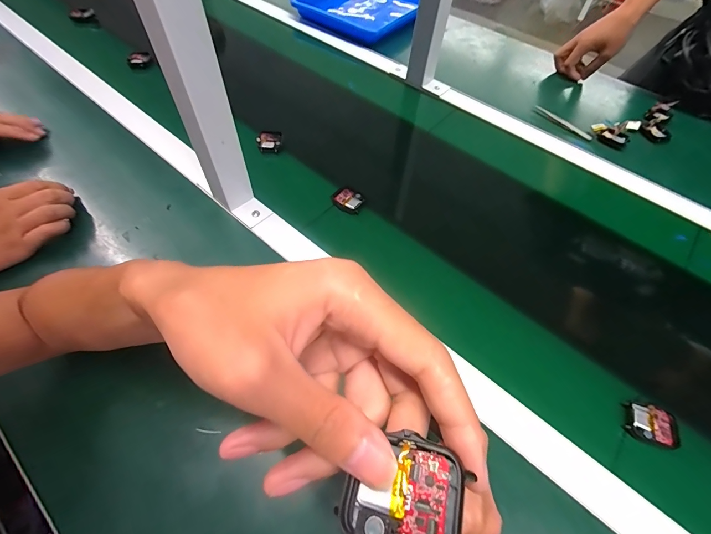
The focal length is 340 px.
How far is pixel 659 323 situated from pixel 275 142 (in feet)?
3.864

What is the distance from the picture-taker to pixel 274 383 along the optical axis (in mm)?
121

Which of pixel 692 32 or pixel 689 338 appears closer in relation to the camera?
pixel 692 32

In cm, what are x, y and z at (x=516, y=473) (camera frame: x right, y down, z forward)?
(14.5, 18.5, 30.8)

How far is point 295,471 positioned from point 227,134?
13.82 inches

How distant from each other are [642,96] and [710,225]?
1.331ft

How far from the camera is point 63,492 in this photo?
283mm

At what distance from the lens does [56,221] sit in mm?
399

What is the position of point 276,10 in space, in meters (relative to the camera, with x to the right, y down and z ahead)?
(-0.188, -0.612, 0.818)

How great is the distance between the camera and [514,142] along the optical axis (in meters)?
0.805

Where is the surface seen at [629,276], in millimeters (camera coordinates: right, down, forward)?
(725, 24, 909)

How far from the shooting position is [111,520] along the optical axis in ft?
0.912

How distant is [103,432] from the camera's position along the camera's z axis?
0.309 meters

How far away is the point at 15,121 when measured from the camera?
0.487 m

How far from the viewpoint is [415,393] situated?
0.146 m

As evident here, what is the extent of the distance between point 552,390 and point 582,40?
66.1cm

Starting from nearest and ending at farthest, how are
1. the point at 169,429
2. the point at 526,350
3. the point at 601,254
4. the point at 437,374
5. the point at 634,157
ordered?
the point at 437,374
the point at 169,429
the point at 526,350
the point at 634,157
the point at 601,254

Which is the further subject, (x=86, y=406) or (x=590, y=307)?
(x=590, y=307)

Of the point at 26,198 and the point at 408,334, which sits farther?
the point at 26,198

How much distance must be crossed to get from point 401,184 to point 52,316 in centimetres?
71.2

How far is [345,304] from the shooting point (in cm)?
13.1

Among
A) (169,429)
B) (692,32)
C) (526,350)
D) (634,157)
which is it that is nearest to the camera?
(169,429)

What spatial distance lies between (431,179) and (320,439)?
2.514ft
